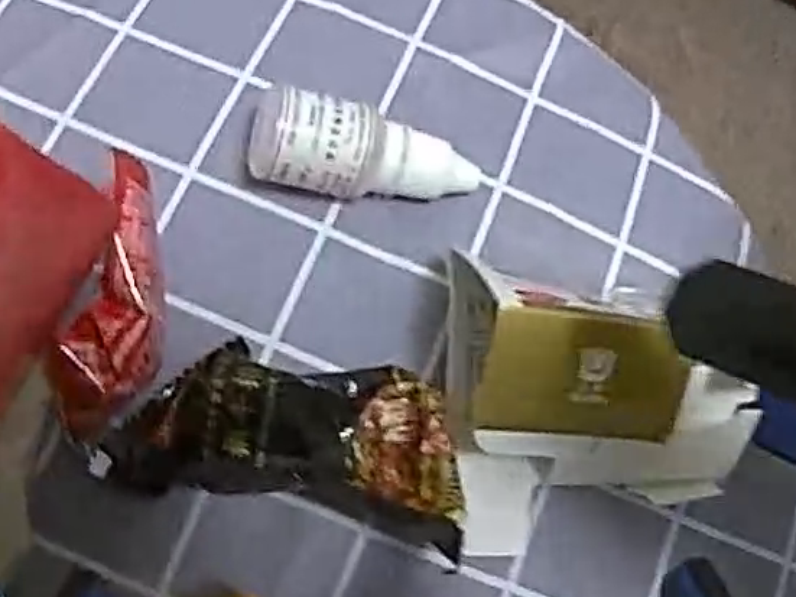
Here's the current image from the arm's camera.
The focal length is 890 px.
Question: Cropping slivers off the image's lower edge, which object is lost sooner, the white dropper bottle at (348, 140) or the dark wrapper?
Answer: the dark wrapper

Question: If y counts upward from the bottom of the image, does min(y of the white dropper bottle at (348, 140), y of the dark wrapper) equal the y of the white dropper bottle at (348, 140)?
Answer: no

